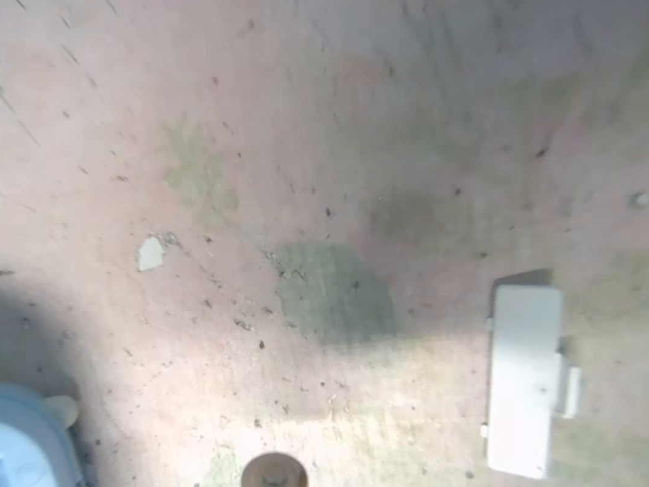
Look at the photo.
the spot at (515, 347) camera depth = 5 inches.
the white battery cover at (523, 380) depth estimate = 5 inches.
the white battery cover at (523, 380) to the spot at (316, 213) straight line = 3 inches.
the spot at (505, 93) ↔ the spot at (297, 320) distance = 3 inches.
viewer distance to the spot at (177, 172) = 5 inches.
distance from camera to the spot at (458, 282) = 5 inches.
